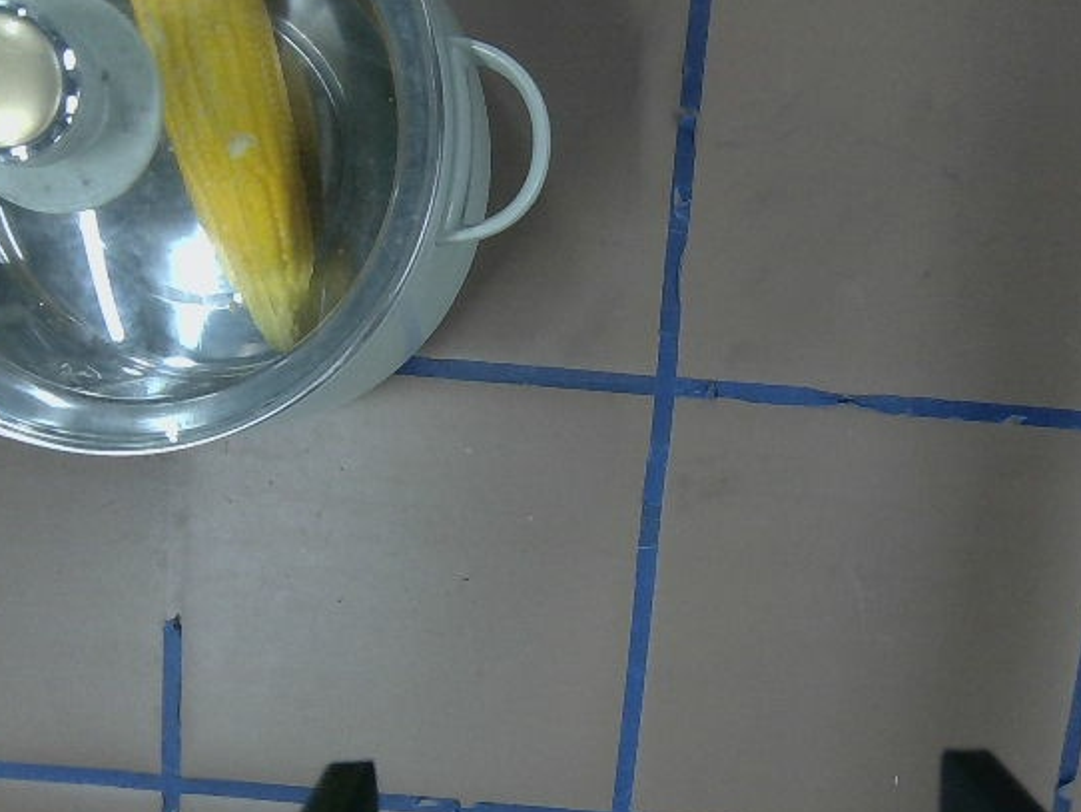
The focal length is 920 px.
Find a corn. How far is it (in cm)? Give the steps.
Position in the image: (202, 10)
Opposite edges: (179, 164), (294, 130)
Size in pixels = √((294 − 179)² + (164 − 130)²) = 120 px
Actual size ≈ 4.7 cm
Depth = focal length × actual size ÷ size in pixels = 920 × 4.7 ÷ 120 = 36.0 cm
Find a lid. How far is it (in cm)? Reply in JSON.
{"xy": [104, 322], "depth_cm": 38.3}
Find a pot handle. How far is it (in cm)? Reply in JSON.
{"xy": [489, 56], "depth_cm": 32.6}
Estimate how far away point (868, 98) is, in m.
0.44
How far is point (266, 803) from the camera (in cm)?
50.0
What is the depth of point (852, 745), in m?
0.49
